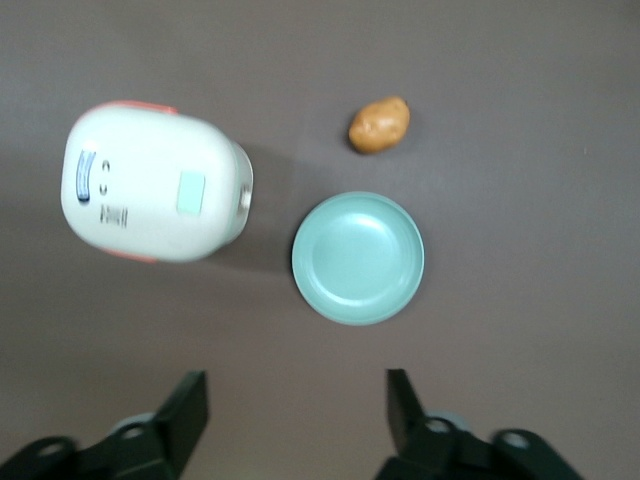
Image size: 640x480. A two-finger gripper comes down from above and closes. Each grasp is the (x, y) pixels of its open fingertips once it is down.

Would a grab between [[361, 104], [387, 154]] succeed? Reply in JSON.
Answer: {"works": true}

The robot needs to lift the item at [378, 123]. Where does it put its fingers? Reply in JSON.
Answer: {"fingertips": [[368, 99], [389, 155]]}

